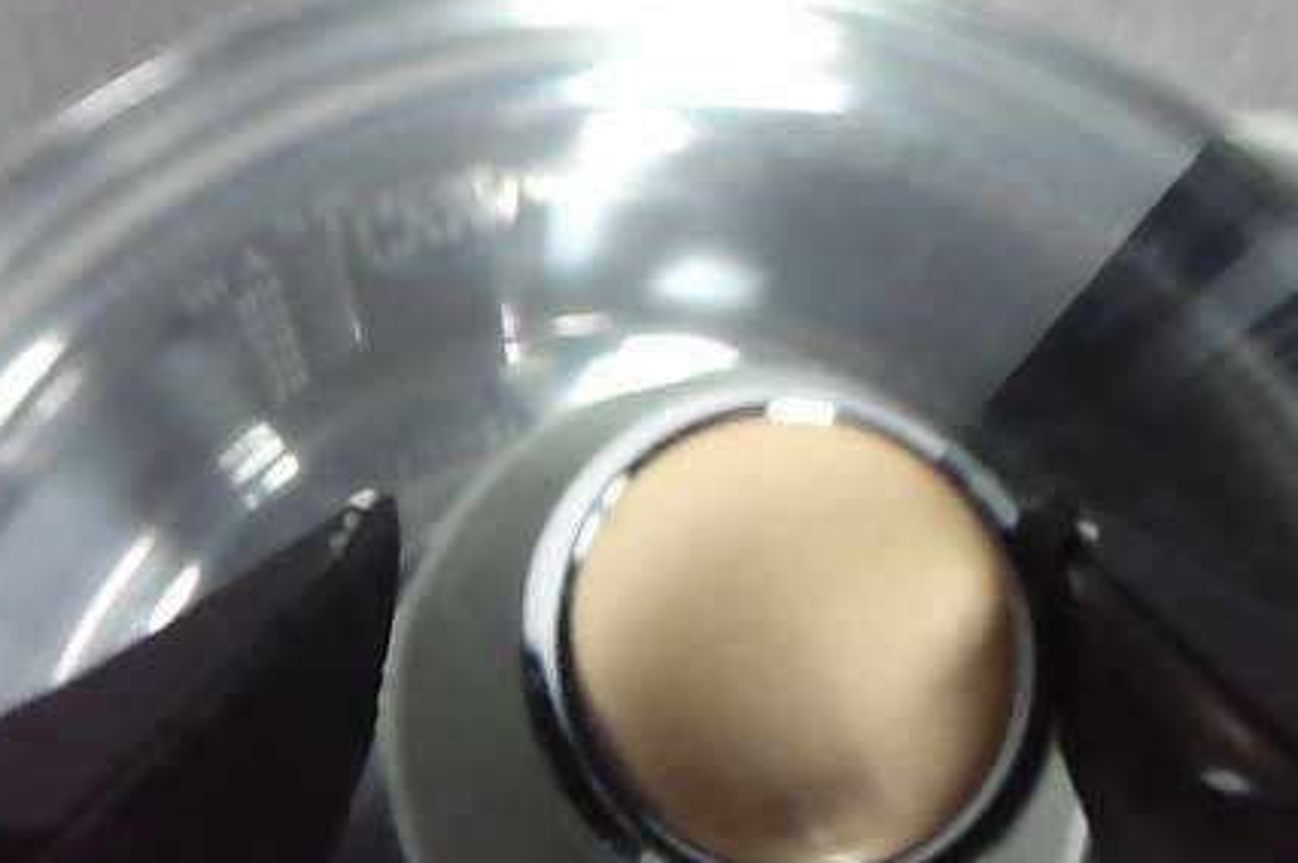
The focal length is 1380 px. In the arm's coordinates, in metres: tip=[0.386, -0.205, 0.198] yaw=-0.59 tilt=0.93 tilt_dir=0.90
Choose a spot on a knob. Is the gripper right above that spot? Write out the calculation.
Knob: at (788, 697)
Going straight down, the gripper lands at: (711, 536)
Gap right in the image ≈ 0.006 m
Gap up in the image ≈ -0.018 m
Image right, in the arm's axes = (cos(yaw), sin(yaw)) = (cos(-0.59), sin(-0.59)) = (0.831, -0.556)
Image up, in the arm's axes = (-sin(yaw), cos(yaw)) = (0.556, 0.831)
Move = gap right * image right + gap up * image up = 0.006 * (0.831, -0.556) + (-0.018) * (0.556, 0.831) = (-0.005, -0.018) m
Goal = tip + move = (0.386, -0.205) + (-0.005, -0.018) = (0.381, -0.223) m
Length of the move = sqrt((-0.005)^2 + (-0.018)^2) = 0.019 m
Lined up (within 0.02 m)? 0.019 < 0.02, so yes
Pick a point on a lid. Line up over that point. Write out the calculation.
Lid: at (478, 256)
Going straight down, the gripper lands at: (711, 536)
Gap right in the image ≈ -0.030 m
Gap up in the image ≈ 0.072 m
Image right, in the arm's axes = (cos(yaw), sin(yaw)) = (cos(-0.59), sin(-0.59)) = (0.831, -0.556)
Image up, in the arm's axes = (-sin(yaw), cos(yaw)) = (0.556, 0.831)
Move = gap right * image right + gap up * image up = -0.030 * (0.831, -0.556) + 0.072 * (0.556, 0.831) = (0.015, 0.077) m
Goal = tip + move = (0.386, -0.205) + (0.015, 0.077) = (0.401, -0.128) m
Length of the move = sqrt(0.015^2 + 0.077^2) = 0.078 m
Lined up before the move (within 0.02 m)? 0.078 >= 0.02, so no
